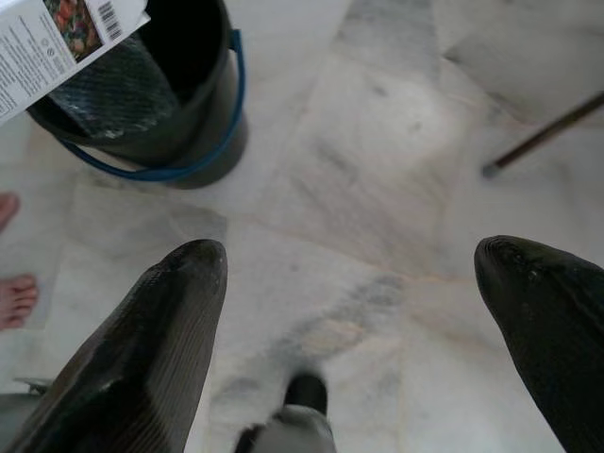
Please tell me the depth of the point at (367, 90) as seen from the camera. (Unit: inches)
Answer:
Depth: 29.2 inches.
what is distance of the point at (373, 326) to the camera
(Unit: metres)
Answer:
The depth is 0.644 metres.
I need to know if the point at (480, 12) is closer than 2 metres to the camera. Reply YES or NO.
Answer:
YES
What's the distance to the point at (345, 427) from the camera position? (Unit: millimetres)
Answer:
616 millimetres from the camera.
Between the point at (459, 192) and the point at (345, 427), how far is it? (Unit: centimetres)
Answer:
Looks like 44.8 centimetres.
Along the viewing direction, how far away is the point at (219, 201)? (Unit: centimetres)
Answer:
The point at (219, 201) sits about 71.5 centimetres away.
